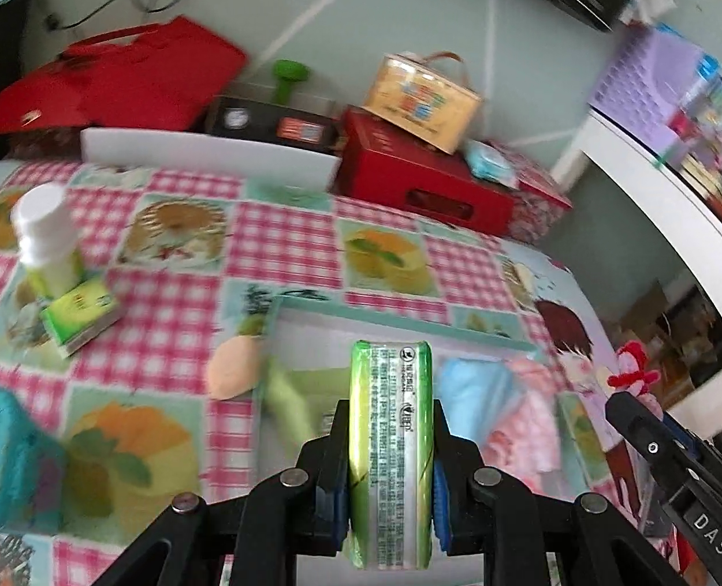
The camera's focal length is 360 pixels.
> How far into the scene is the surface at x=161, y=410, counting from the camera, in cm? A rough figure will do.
22 centimeters
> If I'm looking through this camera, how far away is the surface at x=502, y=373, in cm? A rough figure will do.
25 centimeters
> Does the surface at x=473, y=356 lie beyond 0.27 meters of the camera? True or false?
true
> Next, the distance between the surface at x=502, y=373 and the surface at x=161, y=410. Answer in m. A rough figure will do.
0.25 meters
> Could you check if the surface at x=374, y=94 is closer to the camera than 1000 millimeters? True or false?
true
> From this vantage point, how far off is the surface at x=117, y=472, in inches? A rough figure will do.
7 inches
